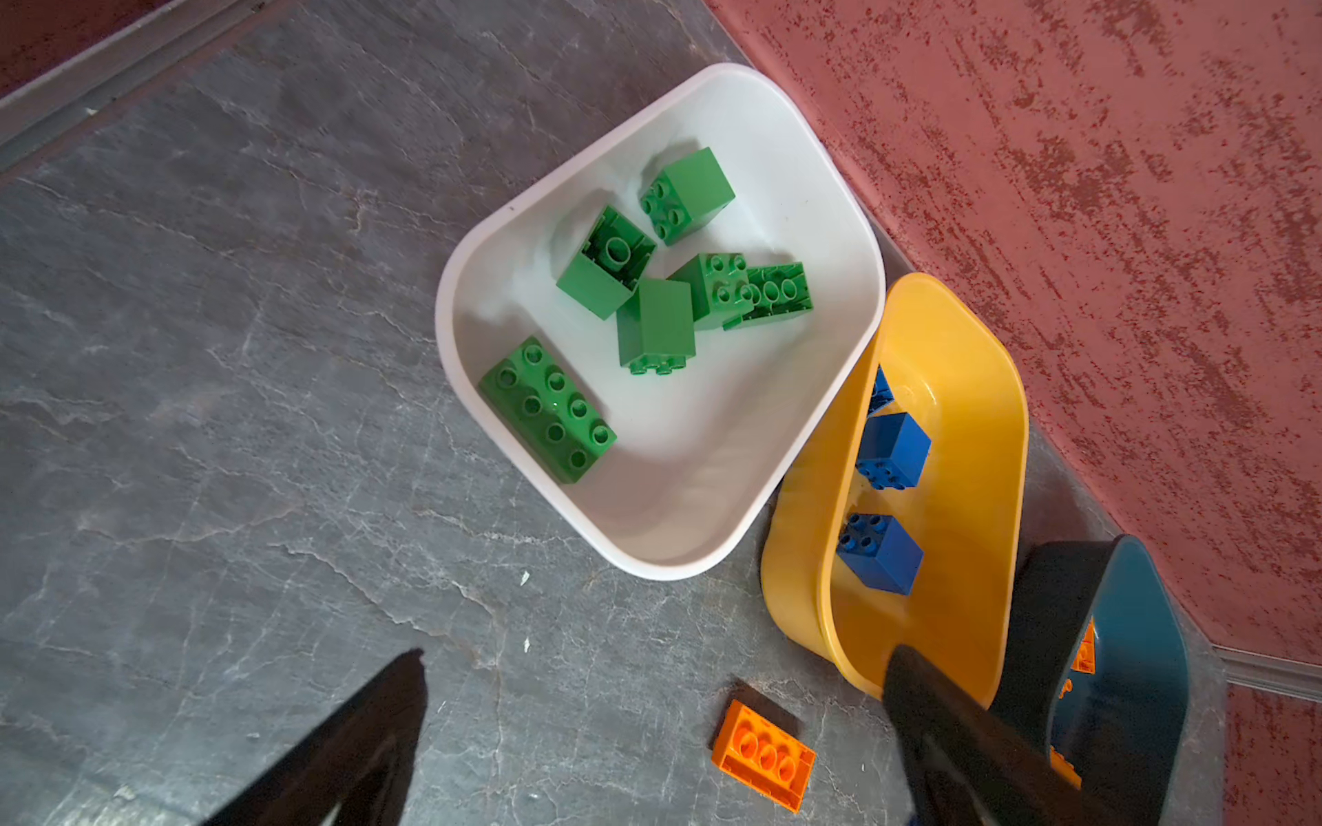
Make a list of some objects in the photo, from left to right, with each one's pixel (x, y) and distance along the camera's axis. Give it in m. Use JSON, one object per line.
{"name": "green toy block", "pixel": [538, 400], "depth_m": 0.218}
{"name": "green toy block", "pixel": [606, 270], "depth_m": 0.231}
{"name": "green toy block", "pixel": [655, 327], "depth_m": 0.242}
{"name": "green toy block", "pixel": [690, 191], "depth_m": 0.266}
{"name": "white plastic bin", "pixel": [700, 448], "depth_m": 0.278}
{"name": "green toy block", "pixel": [721, 291], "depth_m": 0.256}
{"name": "orange toy block", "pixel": [748, 748], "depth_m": 0.264}
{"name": "green toy block", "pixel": [781, 292], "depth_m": 0.303}
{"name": "blue toy block", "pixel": [877, 548], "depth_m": 0.297}
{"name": "blue toy block", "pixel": [894, 451], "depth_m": 0.315}
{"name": "yellow plastic bin", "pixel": [942, 367], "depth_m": 0.370}
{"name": "dark blue plastic bin", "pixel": [1119, 726], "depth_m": 0.413}

